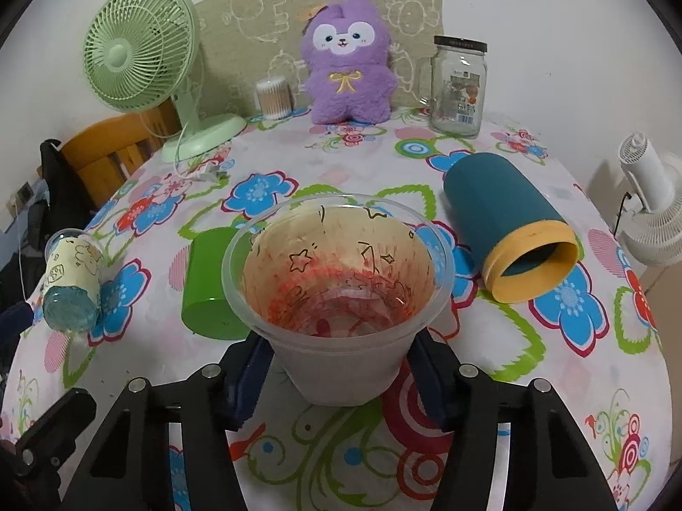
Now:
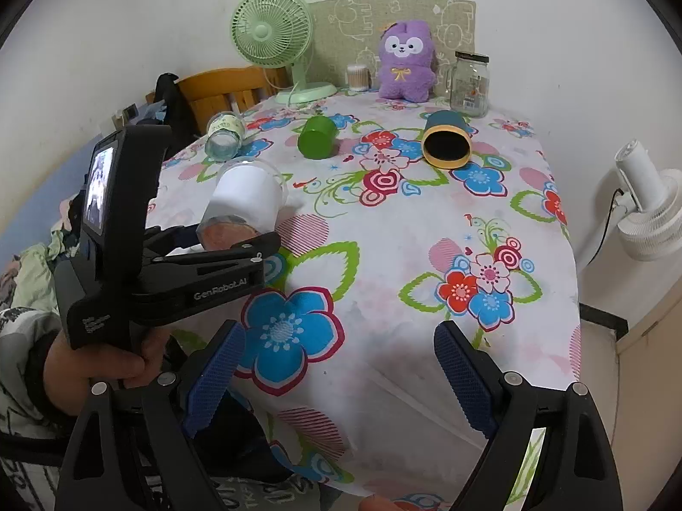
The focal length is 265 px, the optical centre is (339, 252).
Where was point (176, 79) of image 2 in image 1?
[58, 144]
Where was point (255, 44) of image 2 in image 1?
[112, 79]
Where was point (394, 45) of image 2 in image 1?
[328, 38]
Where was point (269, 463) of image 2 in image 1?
out of view
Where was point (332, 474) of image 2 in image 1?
out of view
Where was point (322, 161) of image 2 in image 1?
hidden
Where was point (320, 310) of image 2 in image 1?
out of view
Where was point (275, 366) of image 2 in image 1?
out of view
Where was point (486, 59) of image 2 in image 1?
[483, 47]
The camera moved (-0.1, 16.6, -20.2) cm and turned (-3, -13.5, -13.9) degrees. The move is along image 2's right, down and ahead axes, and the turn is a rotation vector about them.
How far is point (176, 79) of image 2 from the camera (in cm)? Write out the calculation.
In image 1: (58, 144)
Lens distortion: too large to triangulate
Estimated depth ≈ 84.0 cm
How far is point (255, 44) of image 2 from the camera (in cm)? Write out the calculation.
In image 1: (112, 79)
Lens distortion: too large to triangulate
Estimated depth ≈ 45.4 cm
